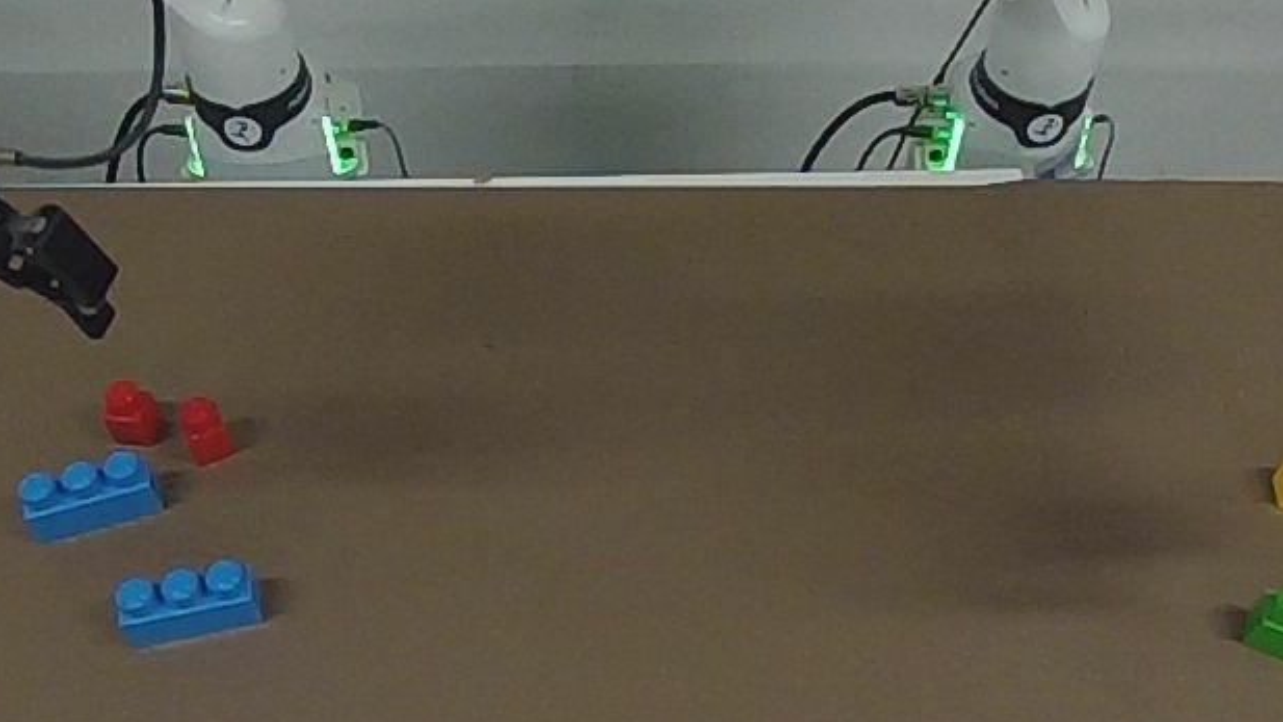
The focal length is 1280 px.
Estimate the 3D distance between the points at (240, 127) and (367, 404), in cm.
38.2
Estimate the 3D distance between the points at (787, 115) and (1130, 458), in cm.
107.2
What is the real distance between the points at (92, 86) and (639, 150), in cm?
82.2
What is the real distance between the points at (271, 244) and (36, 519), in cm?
34.4
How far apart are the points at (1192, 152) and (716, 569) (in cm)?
149.1
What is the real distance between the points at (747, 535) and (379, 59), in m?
1.156
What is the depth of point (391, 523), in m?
1.019
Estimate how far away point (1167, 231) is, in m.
1.214
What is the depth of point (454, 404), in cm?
109.1
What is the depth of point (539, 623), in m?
0.970
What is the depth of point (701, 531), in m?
1.021
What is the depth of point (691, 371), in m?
1.117
